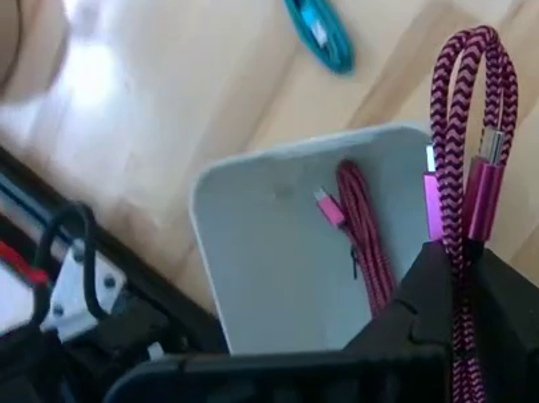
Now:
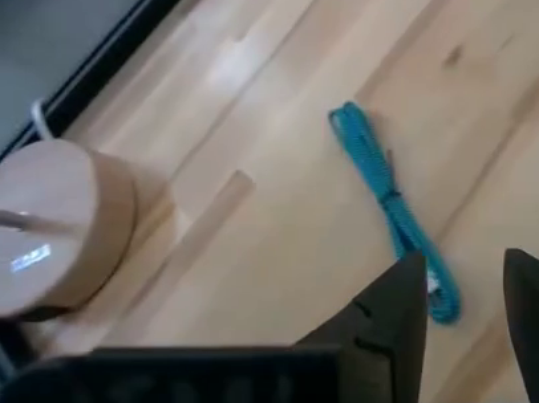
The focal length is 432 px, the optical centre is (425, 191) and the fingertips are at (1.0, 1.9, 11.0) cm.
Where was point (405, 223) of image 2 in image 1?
out of view
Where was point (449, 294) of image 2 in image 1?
[337, 47]
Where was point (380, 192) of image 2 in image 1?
out of view
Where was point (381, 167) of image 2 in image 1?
out of view
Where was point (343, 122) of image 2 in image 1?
out of view
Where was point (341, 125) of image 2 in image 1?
out of view
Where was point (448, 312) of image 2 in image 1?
[338, 64]
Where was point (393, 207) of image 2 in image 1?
out of view
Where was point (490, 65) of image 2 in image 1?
out of view
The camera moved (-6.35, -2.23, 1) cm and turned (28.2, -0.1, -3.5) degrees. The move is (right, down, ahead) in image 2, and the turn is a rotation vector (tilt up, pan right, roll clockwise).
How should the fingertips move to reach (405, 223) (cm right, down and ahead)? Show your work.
Match in image 1: out of view, so can't triangulate
Estimated depth ≈ 28.1 cm
Right of the camera = (x - centre x) × depth / focal length = (405 - 425) × 28.1 / 432 = -1.3 cm
Down from the camera = (y - centre y) × depth / focal length = (223 - 191) × 28.1 / 432 = 2.1 cm
Offset = (right, down, depth) - fingertips = (-1.3, 2.1, 28.1) - (1.0, 1.9, 11.0) = (-2.3, 0.2, 17.1) cm
If I closed now, would that point be between the fingertips? no
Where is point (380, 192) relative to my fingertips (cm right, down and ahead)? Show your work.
Match in image 1: out of view, so can't triangulate
Estimated depth ≈ 28.9 cm
Right of the camera = (x - centre x) × depth / focal length = (380 - 425) × 28.9 / 432 = -3.0 cm
Down from the camera = (y - centre y) × depth / focal length = (192 - 191) × 28.9 / 432 = 0.1 cm
Offset = (right, down, depth) - fingertips = (-3.0, 0.1, 28.9) - (1.0, 1.9, 11.0) = (-4.0, -1.8, 17.9) cm
If I closed now, would that point be between the fingertips? no
